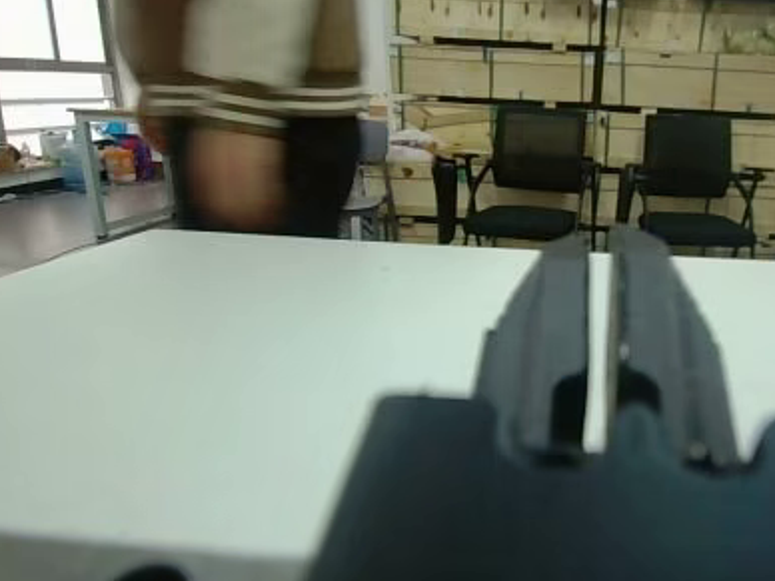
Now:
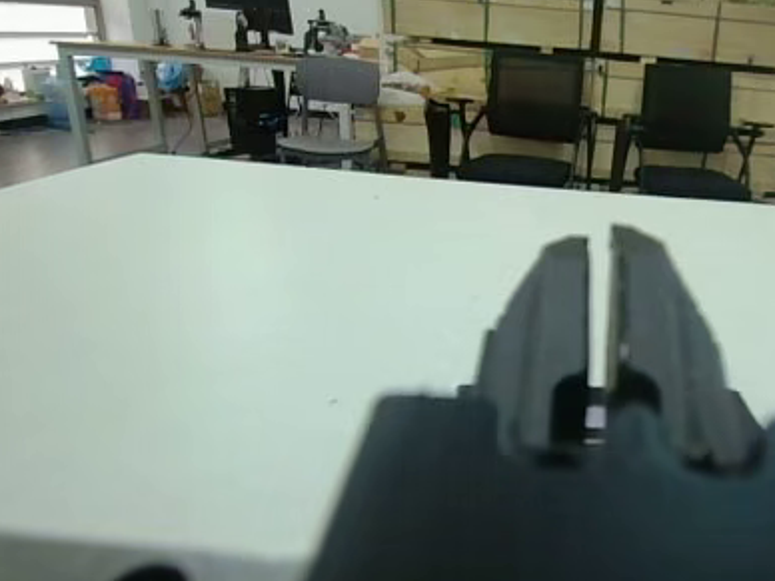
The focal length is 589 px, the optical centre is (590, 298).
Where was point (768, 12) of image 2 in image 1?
[764, 62]
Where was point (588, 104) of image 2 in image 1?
[591, 155]
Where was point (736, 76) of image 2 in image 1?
[735, 124]
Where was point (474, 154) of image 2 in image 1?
[480, 206]
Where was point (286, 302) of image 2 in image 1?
[290, 390]
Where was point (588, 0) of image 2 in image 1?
[589, 56]
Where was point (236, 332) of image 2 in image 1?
[239, 426]
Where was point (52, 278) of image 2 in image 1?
[57, 369]
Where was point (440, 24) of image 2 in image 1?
[446, 83]
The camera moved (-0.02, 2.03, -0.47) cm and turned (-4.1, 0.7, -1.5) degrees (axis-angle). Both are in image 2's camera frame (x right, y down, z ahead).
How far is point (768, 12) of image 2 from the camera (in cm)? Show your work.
In image 1: (764, 62)
Lens distortion: small
Without the rotation = (764, 62) rotated by (4.1, -0.7, 1.5) degrees = (768, 17)
Disparity in y = 17 - 12 = 5 px, too small to triangulate
Estimated depth ≈ 251.8 cm
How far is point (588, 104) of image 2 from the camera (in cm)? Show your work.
In image 1: (591, 155)
Lens distortion: small
Without the rotation = (591, 155) rotated by (4.1, -0.7, 1.5) degrees = (588, 109)
Disparity in y = 109 - 104 = 5 px, too small to triangulate
Estimated depth ≈ 259.4 cm
